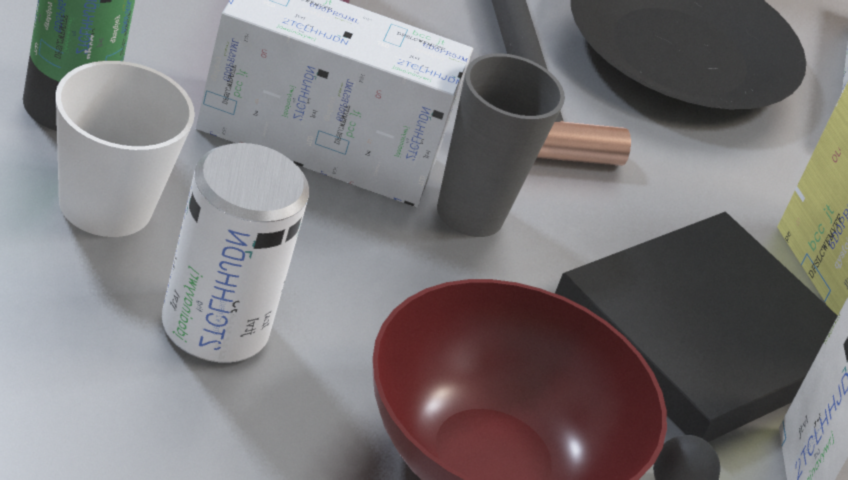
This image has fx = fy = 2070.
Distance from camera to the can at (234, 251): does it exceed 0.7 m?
Yes

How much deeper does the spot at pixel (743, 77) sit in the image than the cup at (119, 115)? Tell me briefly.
0.29 m.

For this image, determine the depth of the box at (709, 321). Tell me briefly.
1.33 m or so.

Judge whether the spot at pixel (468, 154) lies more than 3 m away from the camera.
No

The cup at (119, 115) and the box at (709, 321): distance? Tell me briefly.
Around 0.40 m.

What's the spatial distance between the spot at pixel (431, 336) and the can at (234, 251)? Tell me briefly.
About 0.14 m apart.

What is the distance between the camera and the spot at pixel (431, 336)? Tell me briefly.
Estimated at 1.24 m.

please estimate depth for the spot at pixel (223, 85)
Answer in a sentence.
The depth is 1.36 m.

